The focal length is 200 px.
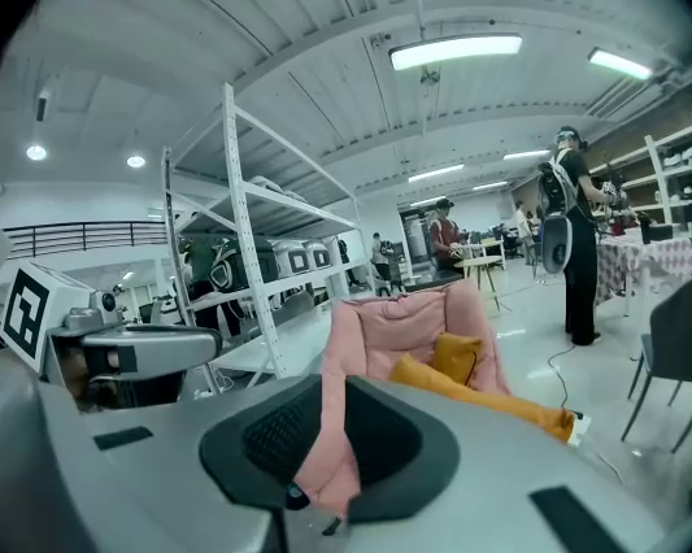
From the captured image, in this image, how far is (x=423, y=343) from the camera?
0.747 meters

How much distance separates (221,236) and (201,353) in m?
1.354

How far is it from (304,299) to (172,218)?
146.9cm

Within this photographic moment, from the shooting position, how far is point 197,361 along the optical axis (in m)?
0.114

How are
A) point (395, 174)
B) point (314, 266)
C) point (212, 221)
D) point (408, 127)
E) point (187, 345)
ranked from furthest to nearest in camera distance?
point (395, 174) → point (408, 127) → point (314, 266) → point (212, 221) → point (187, 345)

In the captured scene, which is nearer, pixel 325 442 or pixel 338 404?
pixel 325 442

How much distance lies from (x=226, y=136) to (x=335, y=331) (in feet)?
3.126

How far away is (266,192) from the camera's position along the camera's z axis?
0.812 metres

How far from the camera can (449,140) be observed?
10.269 ft

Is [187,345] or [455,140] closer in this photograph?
[187,345]

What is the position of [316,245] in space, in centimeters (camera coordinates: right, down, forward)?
(-24.8, -25.7, 161.8)

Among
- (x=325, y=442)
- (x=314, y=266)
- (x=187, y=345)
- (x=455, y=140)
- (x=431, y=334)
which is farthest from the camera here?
(x=455, y=140)

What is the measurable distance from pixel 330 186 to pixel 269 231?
84.7cm

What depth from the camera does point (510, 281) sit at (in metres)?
3.287

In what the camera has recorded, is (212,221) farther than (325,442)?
Yes

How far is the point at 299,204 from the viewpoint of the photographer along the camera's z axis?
1.079 metres

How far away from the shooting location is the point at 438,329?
74.2 cm

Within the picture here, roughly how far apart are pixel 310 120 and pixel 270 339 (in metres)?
2.717

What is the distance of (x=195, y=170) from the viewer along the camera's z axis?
3.192ft

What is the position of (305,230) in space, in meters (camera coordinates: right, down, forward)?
(-0.388, -0.451, 1.854)

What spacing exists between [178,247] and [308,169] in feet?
3.722

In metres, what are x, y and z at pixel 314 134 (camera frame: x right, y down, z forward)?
(-0.427, -2.063, 2.470)

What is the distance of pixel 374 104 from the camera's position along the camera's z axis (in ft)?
6.777
